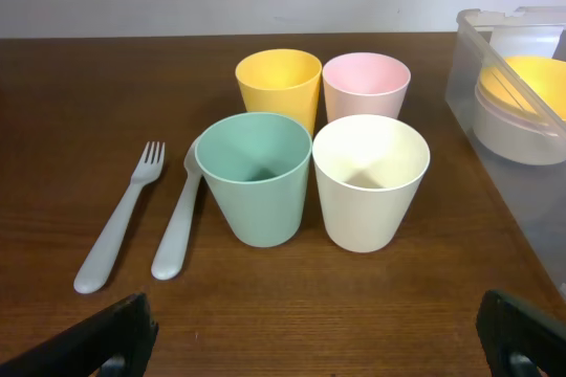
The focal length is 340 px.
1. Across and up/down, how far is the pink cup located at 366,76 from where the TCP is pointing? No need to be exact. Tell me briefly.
Move 0.04 m to the right and 0.03 m up.
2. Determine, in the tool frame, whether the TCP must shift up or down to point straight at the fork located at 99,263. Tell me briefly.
It's down in the gripper's frame.
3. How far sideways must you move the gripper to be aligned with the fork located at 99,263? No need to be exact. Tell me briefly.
From here, 0.17 m to the left.
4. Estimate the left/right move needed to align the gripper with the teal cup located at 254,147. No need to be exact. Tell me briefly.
Best guess: 0.05 m to the left.
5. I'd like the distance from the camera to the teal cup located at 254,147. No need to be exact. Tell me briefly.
The teal cup located at 254,147 sits about 0.27 m away.
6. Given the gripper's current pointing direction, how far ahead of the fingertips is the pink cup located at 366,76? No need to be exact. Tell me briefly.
About 0.28 m along the axis.
